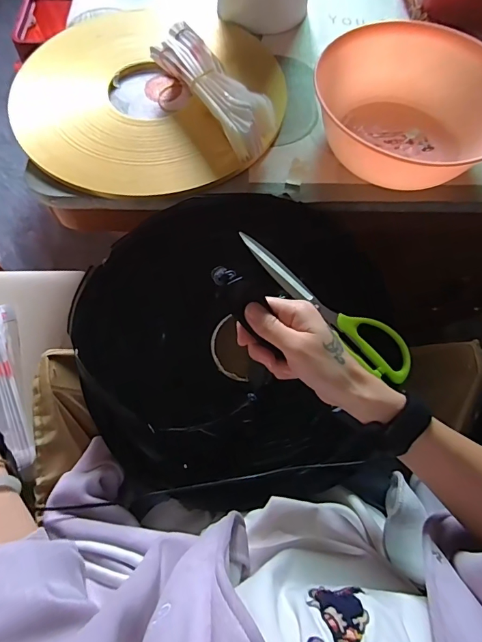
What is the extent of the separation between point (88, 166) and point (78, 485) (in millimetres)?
379

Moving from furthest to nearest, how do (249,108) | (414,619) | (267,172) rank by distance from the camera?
(267,172), (249,108), (414,619)

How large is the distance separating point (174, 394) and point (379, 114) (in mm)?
478

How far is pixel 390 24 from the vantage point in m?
0.523

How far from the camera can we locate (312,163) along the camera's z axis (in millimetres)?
541

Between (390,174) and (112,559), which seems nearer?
(112,559)

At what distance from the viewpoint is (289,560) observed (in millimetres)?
329

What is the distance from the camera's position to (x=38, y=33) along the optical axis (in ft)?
3.170

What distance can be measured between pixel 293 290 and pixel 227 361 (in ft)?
0.373

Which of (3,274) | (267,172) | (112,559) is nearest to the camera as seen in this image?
(112,559)

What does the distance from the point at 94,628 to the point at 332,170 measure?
52.0 cm

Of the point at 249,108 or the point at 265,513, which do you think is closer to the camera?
the point at 265,513

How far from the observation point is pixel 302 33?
674mm

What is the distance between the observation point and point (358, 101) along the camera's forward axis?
0.579 metres

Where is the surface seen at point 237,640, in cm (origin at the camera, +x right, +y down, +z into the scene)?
(-0.2, 17.1, 22.0)

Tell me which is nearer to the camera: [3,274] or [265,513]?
[265,513]

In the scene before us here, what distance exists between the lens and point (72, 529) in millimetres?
415

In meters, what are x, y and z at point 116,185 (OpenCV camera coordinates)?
(-0.155, -0.169, 0.508)

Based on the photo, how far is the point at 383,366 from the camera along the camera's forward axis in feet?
1.568

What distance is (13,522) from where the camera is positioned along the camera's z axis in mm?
365

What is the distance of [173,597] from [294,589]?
0.087 metres

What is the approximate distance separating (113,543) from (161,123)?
1.672ft

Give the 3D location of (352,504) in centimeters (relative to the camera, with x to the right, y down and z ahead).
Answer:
(11.9, 19.7, 44.4)
